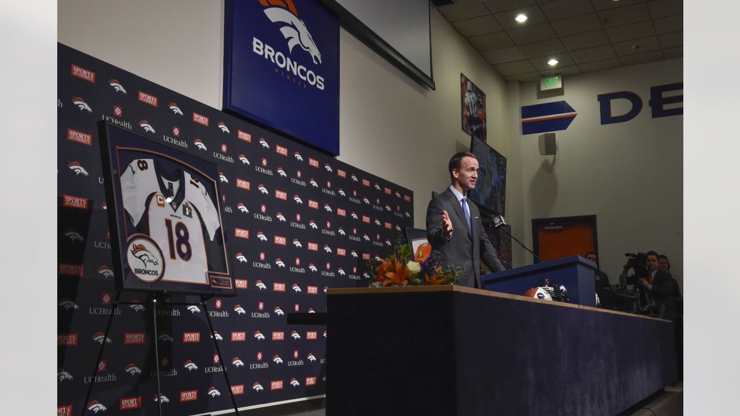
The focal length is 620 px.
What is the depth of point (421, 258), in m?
1.967
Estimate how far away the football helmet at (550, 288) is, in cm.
246.9
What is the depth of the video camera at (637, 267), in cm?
696.5
